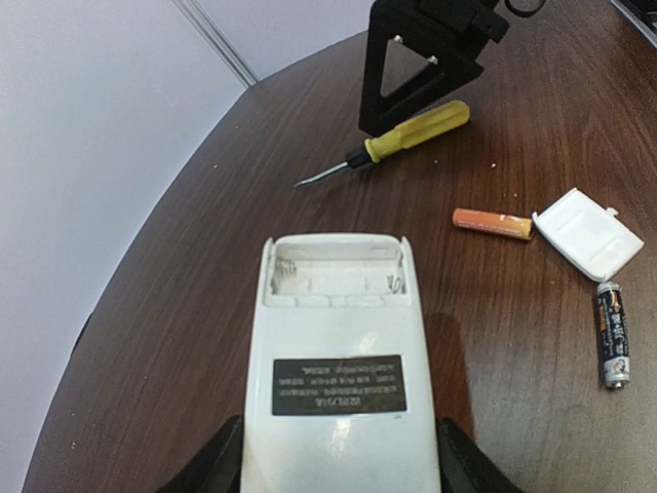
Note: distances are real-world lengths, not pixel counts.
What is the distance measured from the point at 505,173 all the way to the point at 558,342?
108 mm

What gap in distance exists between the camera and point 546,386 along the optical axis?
0.111 meters

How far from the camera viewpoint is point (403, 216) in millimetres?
208

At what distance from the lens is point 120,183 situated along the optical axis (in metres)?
0.514

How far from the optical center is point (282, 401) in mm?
88

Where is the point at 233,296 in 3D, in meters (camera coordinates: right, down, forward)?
(-0.080, 0.030, 0.256)

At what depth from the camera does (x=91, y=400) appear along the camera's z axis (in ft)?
0.978

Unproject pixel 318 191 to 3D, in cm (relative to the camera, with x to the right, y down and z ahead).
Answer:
(-1.5, -5.3, 27.6)

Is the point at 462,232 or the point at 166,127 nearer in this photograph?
the point at 462,232

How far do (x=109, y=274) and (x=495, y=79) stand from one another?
595 millimetres

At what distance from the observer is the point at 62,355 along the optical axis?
409 millimetres

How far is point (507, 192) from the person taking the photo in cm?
17.5

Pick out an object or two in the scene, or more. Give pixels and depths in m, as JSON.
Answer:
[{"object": "remote control", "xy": [339, 339], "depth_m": 0.099}]

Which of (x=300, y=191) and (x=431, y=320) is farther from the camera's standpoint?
(x=300, y=191)

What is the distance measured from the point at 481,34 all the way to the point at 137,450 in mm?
367

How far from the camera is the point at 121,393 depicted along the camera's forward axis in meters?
0.268

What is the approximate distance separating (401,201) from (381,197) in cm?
1.8

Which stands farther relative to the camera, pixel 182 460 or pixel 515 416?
pixel 182 460
